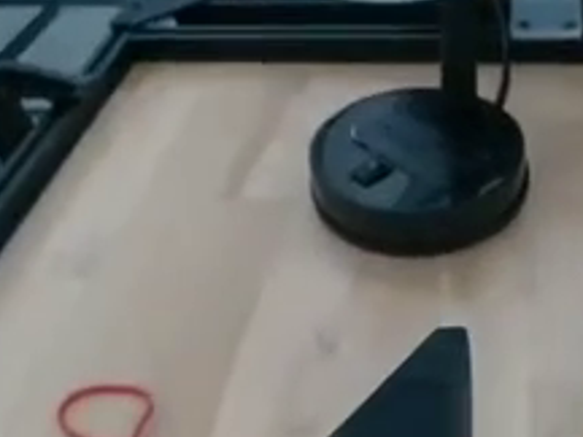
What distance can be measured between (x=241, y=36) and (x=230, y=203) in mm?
174

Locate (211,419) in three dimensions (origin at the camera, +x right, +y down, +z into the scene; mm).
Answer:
(-34, 90, 407)

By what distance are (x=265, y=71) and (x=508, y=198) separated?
236mm

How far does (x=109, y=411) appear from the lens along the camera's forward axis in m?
0.422

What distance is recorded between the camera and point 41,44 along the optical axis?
2581 mm

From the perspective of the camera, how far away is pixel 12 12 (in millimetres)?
2765

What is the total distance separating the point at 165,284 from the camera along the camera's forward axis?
1.576ft

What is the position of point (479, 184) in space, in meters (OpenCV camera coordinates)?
(0.102, -0.018, 0.462)

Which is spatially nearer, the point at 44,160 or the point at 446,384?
the point at 446,384

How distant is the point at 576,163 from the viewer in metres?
0.505

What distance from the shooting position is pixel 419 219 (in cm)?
45.4

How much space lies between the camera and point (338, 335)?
432 mm

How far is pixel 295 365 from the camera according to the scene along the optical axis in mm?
423

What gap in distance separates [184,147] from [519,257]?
23.4cm

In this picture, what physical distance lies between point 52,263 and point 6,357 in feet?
0.219

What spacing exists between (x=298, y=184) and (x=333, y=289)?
0.093 meters

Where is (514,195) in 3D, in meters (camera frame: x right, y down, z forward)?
(0.122, -0.012, 0.468)

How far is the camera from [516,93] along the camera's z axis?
570mm

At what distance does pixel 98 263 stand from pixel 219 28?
23.3 centimetres
